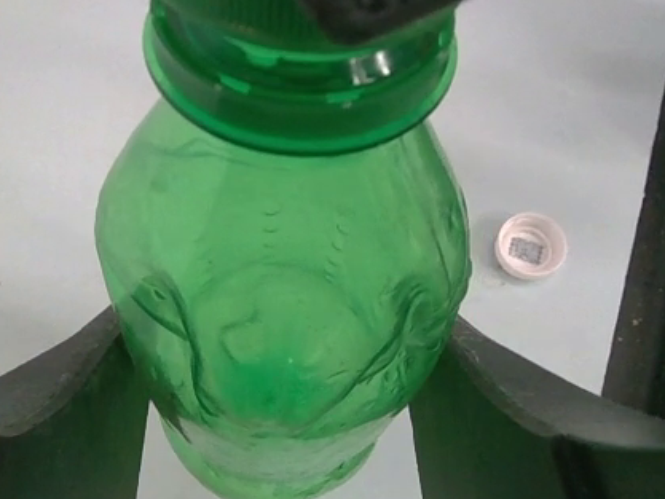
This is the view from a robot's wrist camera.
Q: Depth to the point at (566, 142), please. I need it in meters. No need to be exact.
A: Around 0.32 m.
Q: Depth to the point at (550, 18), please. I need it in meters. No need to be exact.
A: Around 0.35 m.
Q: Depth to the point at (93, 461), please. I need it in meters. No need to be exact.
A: Around 0.10 m.
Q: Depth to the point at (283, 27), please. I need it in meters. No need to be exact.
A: Around 0.06 m.
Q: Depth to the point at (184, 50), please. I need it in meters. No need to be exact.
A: Around 0.07 m.
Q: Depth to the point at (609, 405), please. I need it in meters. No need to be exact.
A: Around 0.09 m.
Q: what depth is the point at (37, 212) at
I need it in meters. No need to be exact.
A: It's about 0.31 m away.
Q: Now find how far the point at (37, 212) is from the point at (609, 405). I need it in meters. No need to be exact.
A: roughly 0.30 m
